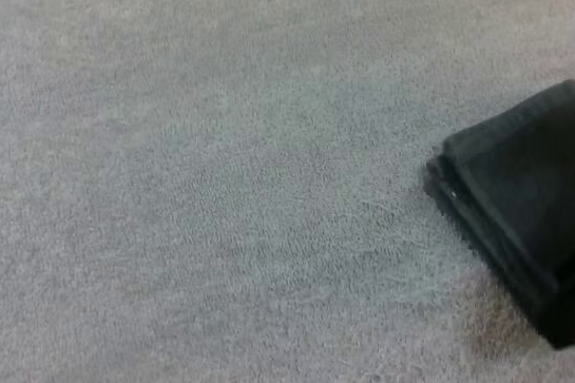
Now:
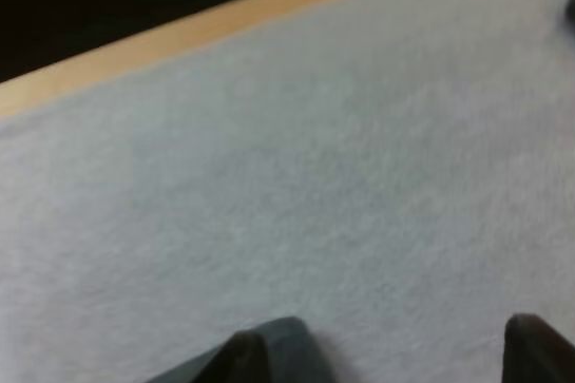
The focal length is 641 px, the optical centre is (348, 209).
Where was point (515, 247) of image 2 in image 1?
[303, 85]
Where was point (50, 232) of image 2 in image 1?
out of view
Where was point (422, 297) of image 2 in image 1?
[198, 122]
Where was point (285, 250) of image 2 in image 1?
[41, 53]
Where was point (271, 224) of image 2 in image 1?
[27, 21]
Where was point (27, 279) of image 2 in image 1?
out of view
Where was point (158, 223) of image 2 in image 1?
out of view
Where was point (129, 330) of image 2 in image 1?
out of view
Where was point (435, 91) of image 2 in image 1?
out of view
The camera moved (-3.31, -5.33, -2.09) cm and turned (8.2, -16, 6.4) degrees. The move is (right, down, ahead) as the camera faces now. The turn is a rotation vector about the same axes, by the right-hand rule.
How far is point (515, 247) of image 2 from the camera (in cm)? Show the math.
Match in image 1: (303, 85)
Lens distortion: small
Corrected for the turn = (303, 85) rotated by (-8.2, 16, -6.4) degrees = (475, 173)
Disparity in y = 173 - 247 = -74 px
Pixels from centre = 173 - 209 = -36 px
Depth = (focal length × move down - pixels from centre × move ahead) / disparity = (641 × (-5.33) - (-36) × (-2.09)) / (-74) = (-3416.53 - 75.24) / (-74) = -3491.77 / (-74) = 47.2 cm
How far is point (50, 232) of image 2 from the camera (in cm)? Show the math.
Match in image 1: out of view, so can't triangulate
Depth ≈ 52.8 cm
